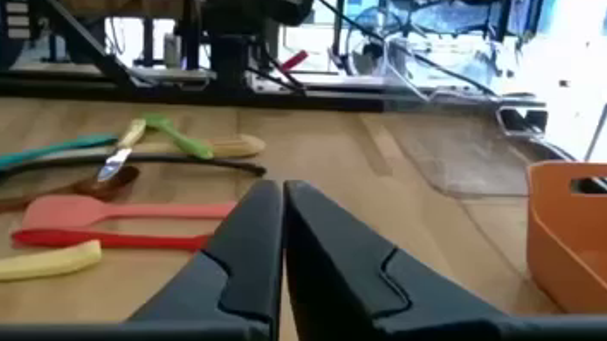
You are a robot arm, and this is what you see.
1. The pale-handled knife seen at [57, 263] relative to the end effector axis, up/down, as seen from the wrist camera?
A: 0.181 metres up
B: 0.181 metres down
B: 0.181 metres down
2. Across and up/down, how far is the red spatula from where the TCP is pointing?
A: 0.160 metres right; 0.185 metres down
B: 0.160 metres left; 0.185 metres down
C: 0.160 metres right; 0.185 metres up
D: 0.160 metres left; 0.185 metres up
B: 0.160 metres left; 0.185 metres down
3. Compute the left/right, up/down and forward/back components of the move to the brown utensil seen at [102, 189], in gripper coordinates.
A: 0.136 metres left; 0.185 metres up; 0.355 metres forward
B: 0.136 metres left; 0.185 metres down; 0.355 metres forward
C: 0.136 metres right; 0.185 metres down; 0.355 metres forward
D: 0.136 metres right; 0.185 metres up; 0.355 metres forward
B: 0.136 metres left; 0.185 metres down; 0.355 metres forward
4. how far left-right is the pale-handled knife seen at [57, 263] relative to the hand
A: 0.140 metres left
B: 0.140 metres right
A: 0.140 metres left
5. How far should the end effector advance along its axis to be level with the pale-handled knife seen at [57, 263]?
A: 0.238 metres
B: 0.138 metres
A: 0.238 metres
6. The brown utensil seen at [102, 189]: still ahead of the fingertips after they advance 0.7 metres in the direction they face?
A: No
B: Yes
A: No
